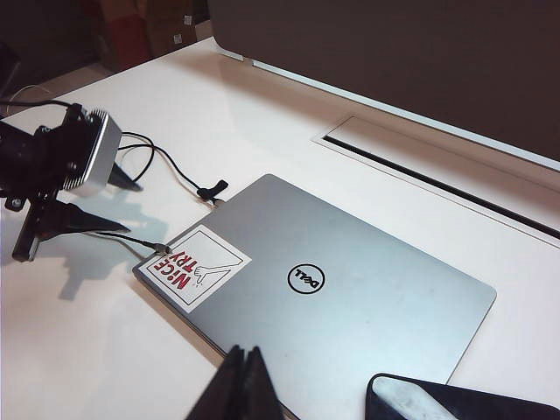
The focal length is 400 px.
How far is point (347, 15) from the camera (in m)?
0.647
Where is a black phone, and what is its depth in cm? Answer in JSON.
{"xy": [394, 397], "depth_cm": 33.1}
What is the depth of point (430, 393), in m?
0.329
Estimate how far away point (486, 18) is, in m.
0.514
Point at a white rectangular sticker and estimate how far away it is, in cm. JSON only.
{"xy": [203, 262], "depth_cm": 45.1}
